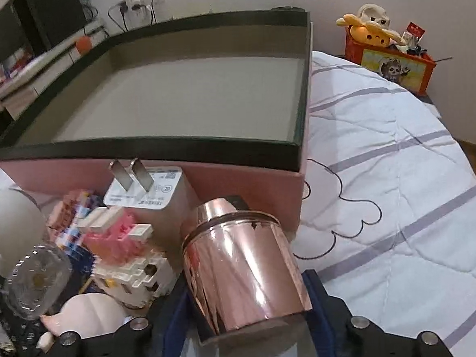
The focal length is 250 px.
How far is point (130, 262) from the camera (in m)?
0.10
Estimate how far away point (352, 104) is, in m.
0.19
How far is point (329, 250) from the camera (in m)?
0.12
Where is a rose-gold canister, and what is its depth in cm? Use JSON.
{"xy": [243, 278], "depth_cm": 8.5}
